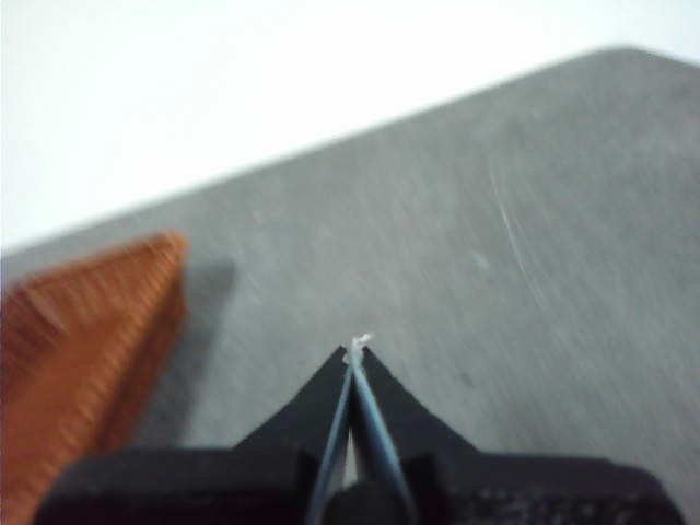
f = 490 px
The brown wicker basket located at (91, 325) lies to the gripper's left.
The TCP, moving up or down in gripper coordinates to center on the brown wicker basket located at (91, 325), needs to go 16.6 cm down.
